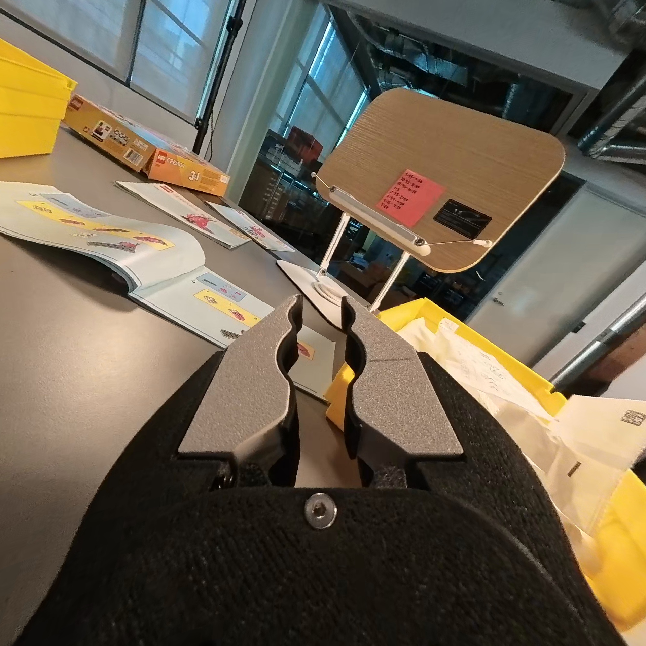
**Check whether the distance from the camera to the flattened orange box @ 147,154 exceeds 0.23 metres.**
Yes.

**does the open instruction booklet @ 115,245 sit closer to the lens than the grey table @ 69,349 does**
No.

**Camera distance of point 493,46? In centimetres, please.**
About 216.8 centimetres.

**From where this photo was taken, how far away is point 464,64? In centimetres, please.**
About 290.3 centimetres.

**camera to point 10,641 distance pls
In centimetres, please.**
About 8.0 centimetres.

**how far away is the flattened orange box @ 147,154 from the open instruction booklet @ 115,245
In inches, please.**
About 15.6 inches.

